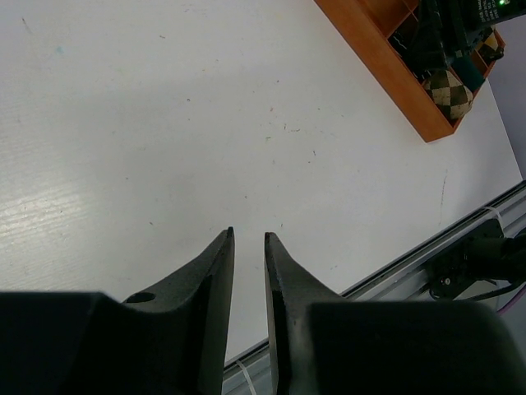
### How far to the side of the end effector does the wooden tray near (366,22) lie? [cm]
About 14 cm right.

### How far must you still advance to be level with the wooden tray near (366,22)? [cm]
That'd be 38 cm.

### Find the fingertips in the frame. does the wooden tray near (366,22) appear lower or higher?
The wooden tray near (366,22) is higher in the frame.

